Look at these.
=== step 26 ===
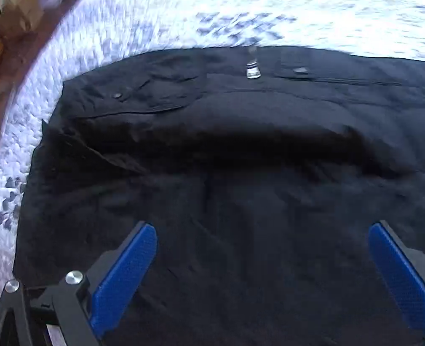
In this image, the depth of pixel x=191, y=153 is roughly 26.4 cm.
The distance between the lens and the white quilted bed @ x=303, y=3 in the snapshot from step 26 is 39.0 cm.
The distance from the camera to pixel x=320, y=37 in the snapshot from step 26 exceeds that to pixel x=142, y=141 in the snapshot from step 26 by 7.3 cm.
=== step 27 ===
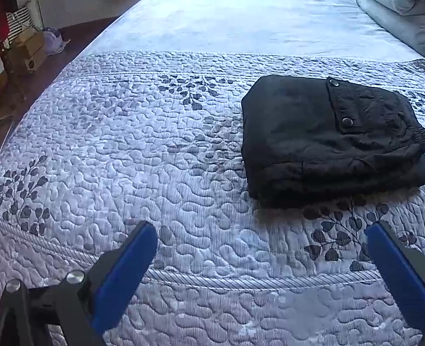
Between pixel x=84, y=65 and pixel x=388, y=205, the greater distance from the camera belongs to pixel x=84, y=65.
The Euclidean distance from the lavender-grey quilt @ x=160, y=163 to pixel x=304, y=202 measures 25.0 cm.
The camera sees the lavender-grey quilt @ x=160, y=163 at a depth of 45.0 cm.
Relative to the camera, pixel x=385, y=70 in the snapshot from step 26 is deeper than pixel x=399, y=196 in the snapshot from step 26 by 6.5 cm.
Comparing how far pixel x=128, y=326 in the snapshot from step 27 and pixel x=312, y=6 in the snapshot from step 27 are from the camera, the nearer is pixel x=128, y=326 in the snapshot from step 27.
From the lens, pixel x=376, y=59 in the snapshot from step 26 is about 30.6 cm away.
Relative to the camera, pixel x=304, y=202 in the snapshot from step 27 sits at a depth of 36.1 cm.
